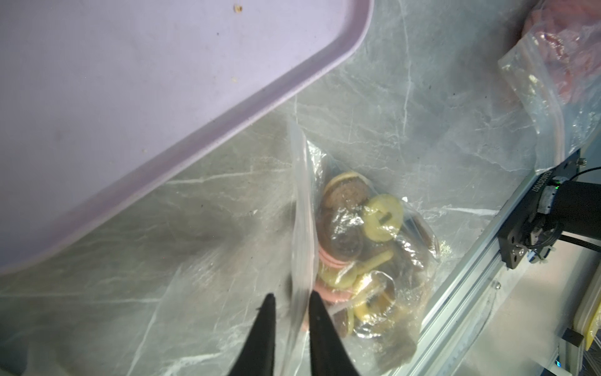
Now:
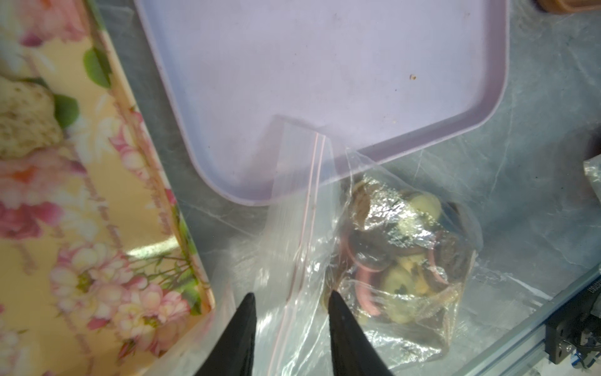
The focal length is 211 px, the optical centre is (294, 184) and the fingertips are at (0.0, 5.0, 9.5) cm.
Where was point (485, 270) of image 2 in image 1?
[420, 212]
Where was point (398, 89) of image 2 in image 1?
[221, 31]
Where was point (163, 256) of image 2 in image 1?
out of view
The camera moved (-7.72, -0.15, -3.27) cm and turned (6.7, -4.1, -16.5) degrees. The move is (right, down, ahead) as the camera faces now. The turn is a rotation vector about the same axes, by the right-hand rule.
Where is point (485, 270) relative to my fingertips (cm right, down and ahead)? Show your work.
Match in image 1: (420, 212)
Lens distortion: small
Without the rotation = (420, 212) rotated by (-6.7, 4.1, 16.5) degrees = (428, 279)
Parallax in x = 428 - 485 = -57 px
Pixels from centre = 428 - 294 = 134 px
Depth = (focal length * move right - pixels from centre * move ahead) / parallax = (211 * (-7.72) - 134 * (-3.27)) / (-57) = (-1628.92 - (-438.18)) / (-57) = -1190.74 / (-57) = 20.9 cm
Right of the camera ~ 19.1 cm
Down from the camera ~ 8.0 cm
From the fingertips = (right, down, depth) - fingertips = (19.1, 8.0, 20.9) - (0.0, 5.0, 9.5) = (19.1, 3.0, 11.4) cm
Between the fingers? no
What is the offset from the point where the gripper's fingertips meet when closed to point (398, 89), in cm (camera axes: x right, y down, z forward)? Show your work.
Match in image 1: (221, 31)
Lens distortion: small
Without the rotation = (221, 31) rotated by (-6.7, 4.1, 16.5) degrees = (281, 57)
Parallax in x = 281 - 398 = -117 px
Pixels from centre = 281 - 294 = -13 px
Depth = (focal length * move right - pixels from centre * move ahead) / parallax = (211 * (-7.72) - (-13) * (-3.27)) / (-117) = (-1628.92 - 42.51) / (-117) = -1671.43 / (-117) = 14.3 cm
Right of the camera ~ 7.1 cm
Down from the camera ~ -6.1 cm
From the fingertips = (right, down, depth) - fingertips = (7.1, -6.1, 14.3) - (0.0, 5.0, 9.5) = (7.1, -11.1, 4.8) cm
Between the fingers? no
